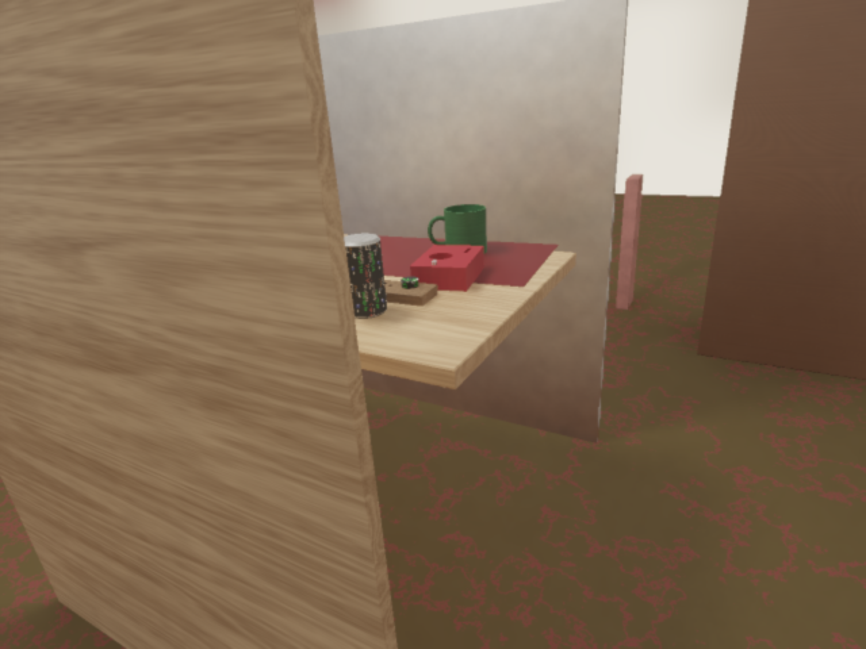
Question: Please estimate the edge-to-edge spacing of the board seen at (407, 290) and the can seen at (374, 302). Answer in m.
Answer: 0.015

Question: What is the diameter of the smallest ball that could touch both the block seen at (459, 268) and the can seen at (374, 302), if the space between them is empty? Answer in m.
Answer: 0.086

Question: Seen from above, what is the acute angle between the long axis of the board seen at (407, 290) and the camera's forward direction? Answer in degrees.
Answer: 63

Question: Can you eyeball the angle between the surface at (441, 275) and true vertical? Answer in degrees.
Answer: 0

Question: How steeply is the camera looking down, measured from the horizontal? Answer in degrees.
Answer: 23

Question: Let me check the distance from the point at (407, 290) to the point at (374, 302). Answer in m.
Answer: 0.089

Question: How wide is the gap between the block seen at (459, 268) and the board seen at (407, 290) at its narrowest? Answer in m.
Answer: 0.010

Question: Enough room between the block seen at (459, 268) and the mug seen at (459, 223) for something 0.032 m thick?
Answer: yes

